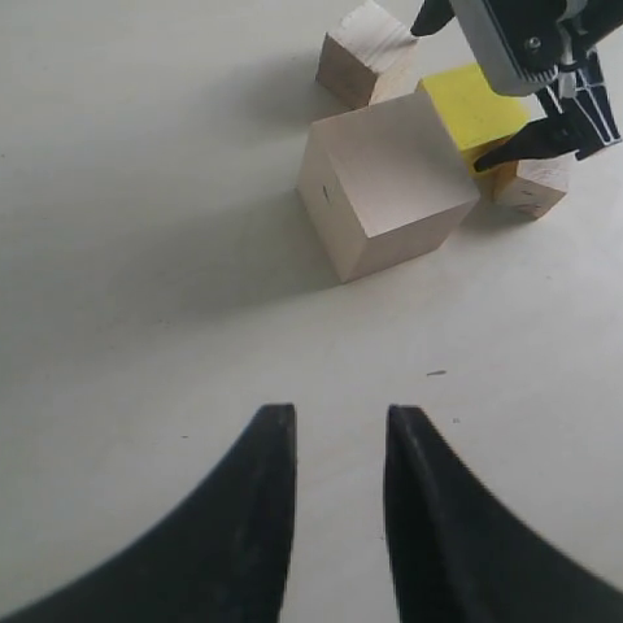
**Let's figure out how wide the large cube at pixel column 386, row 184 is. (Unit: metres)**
0.106m

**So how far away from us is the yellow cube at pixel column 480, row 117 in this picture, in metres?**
0.425m

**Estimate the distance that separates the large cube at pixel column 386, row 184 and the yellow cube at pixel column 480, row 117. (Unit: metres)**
0.099m

